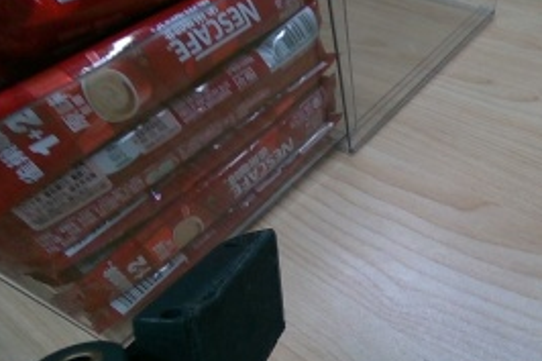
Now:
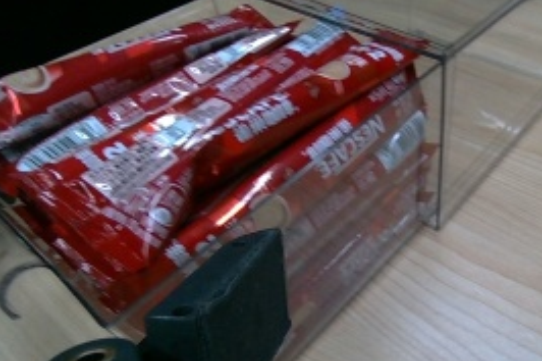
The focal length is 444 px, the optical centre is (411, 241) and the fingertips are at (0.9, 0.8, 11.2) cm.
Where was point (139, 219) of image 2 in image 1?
out of view
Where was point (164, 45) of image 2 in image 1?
out of view
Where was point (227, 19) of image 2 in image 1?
out of view
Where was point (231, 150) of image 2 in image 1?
[46, 11]
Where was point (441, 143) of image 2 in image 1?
[338, 48]
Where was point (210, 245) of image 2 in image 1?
[30, 121]
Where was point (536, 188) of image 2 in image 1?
[459, 112]
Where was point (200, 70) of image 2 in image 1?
out of view
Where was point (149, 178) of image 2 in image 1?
out of view
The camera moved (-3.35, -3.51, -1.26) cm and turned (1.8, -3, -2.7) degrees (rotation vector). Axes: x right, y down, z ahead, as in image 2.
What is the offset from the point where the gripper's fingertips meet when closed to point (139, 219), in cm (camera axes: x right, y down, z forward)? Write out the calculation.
Same point in image 1: out of view, so can't triangulate
Estimated depth ≈ 12.5 cm
Right of the camera = (x - centre x) × depth / focal length = (139 - 411) × 12.5 / 444 = -7.7 cm
Down from the camera = (y - centre y) × depth / focal length = (219 - 241) × 12.5 / 444 = -0.6 cm
From the fingertips = (right, down, depth) - fingertips = (-7.7, -0.6, 12.5) - (0.9, 0.8, 11.2) = (-8.6, -1.4, 1.3) cm
If I closed now, would that point be between the fingertips? no
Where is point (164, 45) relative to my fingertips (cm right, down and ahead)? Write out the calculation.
Same point in image 1: out of view, so can't triangulate
Estimated depth ≈ 19.7 cm
Right of the camera ≈ -11.1 cm
Down from the camera ≈ -8.8 cm
From the fingertips = (right, down, depth) - fingertips = (-11.1, -8.8, 19.7) - (0.9, 0.8, 11.2) = (-12.0, -9.6, 8.5) cm
If I closed now, would that point be between the fingertips? no
